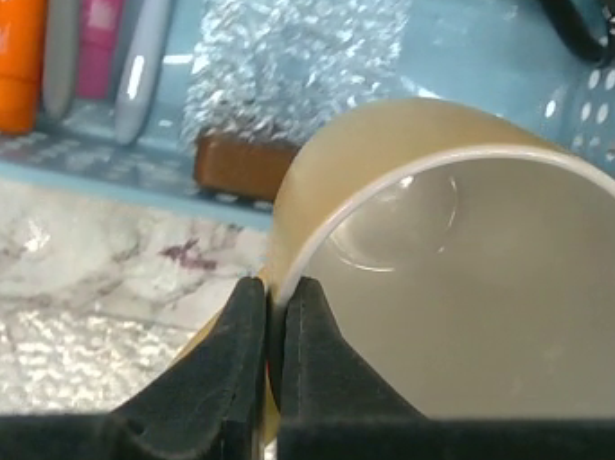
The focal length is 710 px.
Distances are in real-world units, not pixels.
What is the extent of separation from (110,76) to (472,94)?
169 mm

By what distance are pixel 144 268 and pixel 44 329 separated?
2.35 inches

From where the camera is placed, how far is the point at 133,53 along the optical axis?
318 mm

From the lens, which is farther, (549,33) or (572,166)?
(549,33)

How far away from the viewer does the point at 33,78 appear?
0.292 meters

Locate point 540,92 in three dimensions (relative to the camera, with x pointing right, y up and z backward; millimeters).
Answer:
(112, 66, -335)

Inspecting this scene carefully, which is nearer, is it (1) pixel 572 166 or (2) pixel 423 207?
(1) pixel 572 166

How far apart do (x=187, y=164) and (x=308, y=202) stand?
0.186m

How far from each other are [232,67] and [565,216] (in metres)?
0.141

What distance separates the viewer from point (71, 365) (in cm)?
35.7

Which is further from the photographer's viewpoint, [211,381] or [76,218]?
[76,218]

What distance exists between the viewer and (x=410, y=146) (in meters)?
0.131

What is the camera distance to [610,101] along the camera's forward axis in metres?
0.300

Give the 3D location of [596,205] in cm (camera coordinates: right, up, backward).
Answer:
(6.0, 0.5, -14.5)

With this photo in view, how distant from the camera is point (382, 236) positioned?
0.208 meters

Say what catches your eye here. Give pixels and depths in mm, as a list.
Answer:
- pale yellow plastic cup (490, 274): 193 mm

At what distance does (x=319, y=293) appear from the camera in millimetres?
132

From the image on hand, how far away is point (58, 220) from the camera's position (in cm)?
34.2
